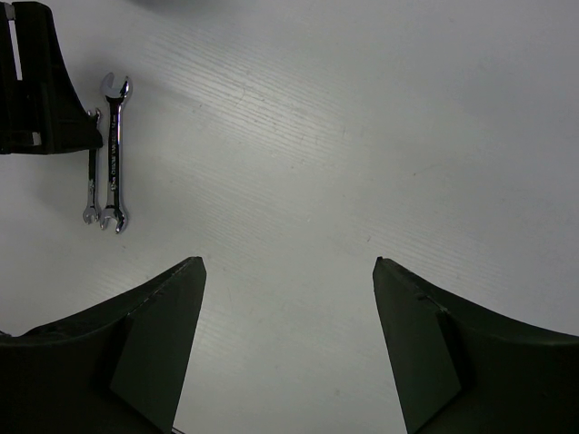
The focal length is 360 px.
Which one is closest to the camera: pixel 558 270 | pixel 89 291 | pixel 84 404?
pixel 84 404

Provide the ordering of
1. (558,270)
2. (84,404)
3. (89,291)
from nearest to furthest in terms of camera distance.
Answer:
(84,404)
(558,270)
(89,291)

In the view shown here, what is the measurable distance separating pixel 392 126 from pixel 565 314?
0.208 meters

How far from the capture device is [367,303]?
0.301m

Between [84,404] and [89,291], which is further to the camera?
[89,291]

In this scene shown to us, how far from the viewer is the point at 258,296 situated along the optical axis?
309 mm

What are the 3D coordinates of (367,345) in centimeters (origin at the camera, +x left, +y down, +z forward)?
(-6.5, 10.7, 29.8)

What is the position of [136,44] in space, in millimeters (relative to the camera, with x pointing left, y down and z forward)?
(145, -163, 335)

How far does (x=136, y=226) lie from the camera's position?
0.322 metres

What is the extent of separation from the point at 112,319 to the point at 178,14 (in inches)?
13.26

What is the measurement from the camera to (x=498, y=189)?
29.9 centimetres

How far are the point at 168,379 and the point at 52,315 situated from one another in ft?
0.935

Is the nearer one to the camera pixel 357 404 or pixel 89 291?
pixel 357 404

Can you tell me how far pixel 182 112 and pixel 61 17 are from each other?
16.0cm

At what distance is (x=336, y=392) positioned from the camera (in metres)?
0.298

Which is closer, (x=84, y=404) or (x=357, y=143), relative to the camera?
(x=84, y=404)

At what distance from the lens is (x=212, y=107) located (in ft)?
1.064

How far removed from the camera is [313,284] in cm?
30.6

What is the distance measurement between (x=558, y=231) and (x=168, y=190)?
0.334 meters

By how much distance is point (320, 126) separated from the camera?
0.315 metres

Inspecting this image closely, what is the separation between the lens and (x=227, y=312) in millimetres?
310

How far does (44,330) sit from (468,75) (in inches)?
13.56

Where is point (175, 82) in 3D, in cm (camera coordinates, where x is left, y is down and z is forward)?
(10.5, -12.5, 32.9)
